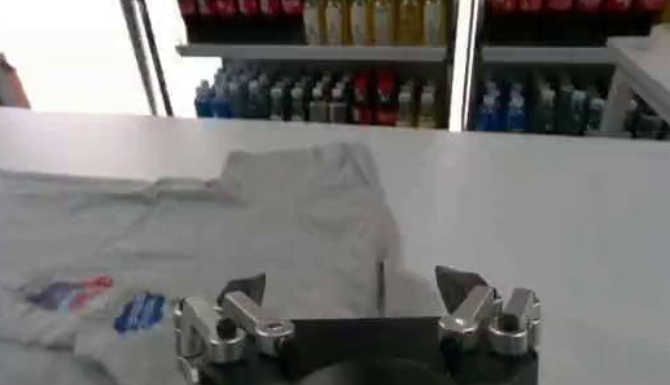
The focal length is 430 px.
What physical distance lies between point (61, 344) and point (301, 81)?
1.31m

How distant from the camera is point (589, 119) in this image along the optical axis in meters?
1.22

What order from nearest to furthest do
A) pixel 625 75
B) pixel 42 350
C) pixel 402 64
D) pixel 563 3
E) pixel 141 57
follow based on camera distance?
pixel 42 350, pixel 625 75, pixel 563 3, pixel 402 64, pixel 141 57

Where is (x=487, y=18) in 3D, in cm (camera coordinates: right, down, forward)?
(42.4, -48.1, 117.6)

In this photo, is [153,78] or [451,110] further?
[153,78]

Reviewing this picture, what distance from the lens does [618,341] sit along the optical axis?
0.28m

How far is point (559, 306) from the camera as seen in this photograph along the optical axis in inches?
12.38

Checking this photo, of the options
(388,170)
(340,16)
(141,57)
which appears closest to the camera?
(388,170)

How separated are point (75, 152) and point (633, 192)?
0.69 m

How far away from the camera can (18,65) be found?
100.00 inches

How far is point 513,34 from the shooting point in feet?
3.91

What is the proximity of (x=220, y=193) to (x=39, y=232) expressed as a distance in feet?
0.60

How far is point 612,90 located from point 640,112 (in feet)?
1.04

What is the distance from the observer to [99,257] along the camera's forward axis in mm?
396

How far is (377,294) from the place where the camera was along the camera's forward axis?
0.33 meters

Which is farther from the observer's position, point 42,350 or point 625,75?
point 625,75

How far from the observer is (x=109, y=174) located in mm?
539

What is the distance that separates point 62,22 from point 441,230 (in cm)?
265.0

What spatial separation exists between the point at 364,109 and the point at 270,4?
433 mm

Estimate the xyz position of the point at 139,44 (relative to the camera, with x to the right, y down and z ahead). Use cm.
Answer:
(-99.3, -74.8, 218.1)

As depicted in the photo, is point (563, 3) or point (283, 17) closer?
point (563, 3)

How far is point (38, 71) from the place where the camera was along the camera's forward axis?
2530mm

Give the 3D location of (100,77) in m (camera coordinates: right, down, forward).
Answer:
(-1.323, -0.649, 2.426)
